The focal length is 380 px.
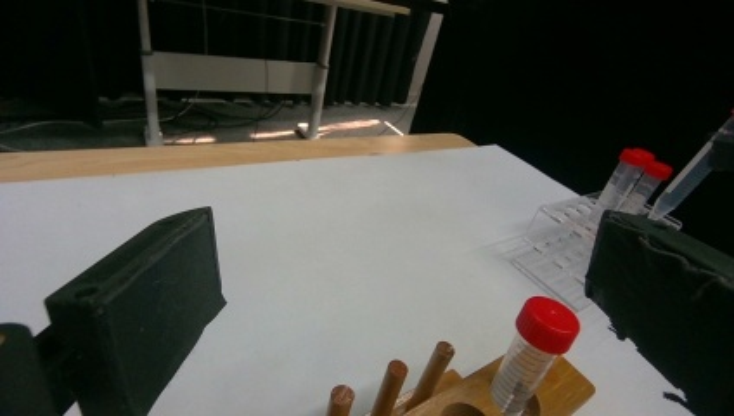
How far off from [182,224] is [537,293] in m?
0.36

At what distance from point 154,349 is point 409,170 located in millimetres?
482

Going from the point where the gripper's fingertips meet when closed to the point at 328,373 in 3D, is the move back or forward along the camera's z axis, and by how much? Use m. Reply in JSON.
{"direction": "forward", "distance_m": 0.132}

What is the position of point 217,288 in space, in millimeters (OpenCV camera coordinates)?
(-34, 18, 86)

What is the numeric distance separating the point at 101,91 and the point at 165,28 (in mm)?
495

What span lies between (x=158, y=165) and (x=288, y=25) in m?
1.84

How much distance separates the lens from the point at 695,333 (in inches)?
2.42

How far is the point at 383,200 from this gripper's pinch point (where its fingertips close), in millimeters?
335

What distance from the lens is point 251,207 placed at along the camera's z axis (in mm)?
376

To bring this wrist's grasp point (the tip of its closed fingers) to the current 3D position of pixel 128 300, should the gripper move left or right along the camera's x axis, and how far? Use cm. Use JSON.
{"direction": "left", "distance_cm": 4.8}

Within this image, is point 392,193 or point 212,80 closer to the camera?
point 392,193

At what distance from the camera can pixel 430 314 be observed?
1.013 feet

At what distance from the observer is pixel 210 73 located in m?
1.61

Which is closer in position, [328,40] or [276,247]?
[276,247]

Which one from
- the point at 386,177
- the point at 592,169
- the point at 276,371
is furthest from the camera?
the point at 592,169

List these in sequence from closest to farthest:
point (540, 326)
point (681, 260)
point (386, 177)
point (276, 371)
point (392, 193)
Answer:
point (681, 260) → point (540, 326) → point (276, 371) → point (392, 193) → point (386, 177)

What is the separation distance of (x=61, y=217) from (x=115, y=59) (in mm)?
1889

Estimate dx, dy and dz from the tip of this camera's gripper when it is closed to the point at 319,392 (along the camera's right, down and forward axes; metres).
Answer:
(-0.040, 0.108, 0.120)

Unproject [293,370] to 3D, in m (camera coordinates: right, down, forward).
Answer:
(-0.047, 0.104, 0.242)

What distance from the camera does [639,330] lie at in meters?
0.07

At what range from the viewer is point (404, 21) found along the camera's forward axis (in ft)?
7.91

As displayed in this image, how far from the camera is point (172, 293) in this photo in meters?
0.07

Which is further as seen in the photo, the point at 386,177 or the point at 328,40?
the point at 328,40

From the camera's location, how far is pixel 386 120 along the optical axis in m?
2.52

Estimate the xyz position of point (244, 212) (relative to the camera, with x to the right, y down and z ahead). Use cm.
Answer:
(-11.8, 0.4, 36.6)

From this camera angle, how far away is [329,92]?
2.42 meters

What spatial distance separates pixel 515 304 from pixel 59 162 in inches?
19.08
